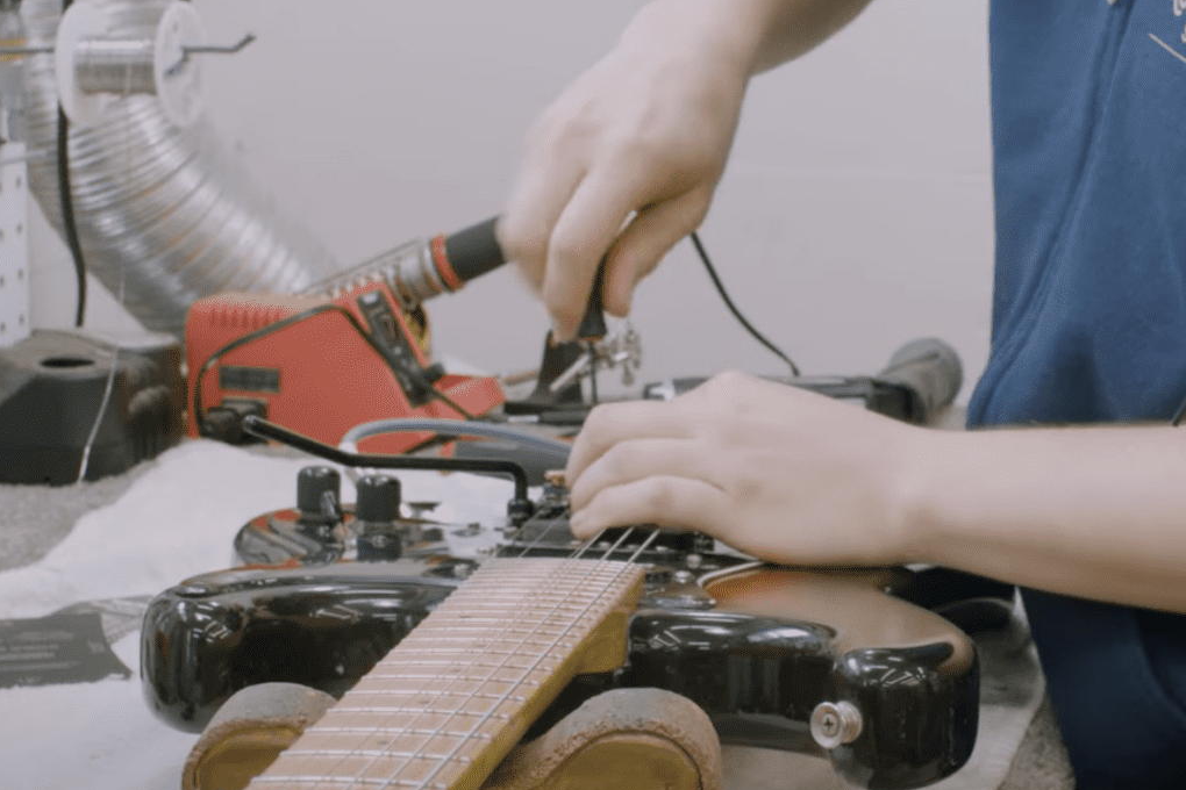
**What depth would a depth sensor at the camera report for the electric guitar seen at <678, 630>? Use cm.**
73.4

